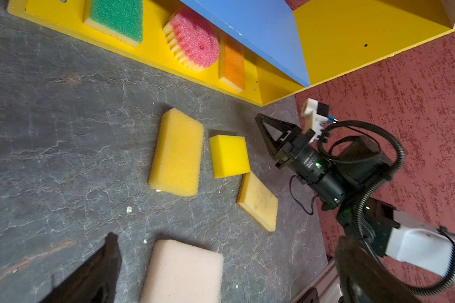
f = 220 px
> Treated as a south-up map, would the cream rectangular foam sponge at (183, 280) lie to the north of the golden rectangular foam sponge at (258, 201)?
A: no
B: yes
B: yes
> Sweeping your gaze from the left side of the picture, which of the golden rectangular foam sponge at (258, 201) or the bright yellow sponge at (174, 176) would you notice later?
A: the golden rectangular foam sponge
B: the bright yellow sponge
A: the golden rectangular foam sponge
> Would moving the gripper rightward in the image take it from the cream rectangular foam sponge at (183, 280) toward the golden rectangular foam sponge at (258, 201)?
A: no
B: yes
B: yes
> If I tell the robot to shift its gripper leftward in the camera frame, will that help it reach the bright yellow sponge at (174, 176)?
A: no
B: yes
B: yes
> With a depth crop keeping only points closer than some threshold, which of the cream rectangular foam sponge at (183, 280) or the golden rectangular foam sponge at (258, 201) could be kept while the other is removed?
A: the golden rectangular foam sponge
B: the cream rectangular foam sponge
B: the cream rectangular foam sponge
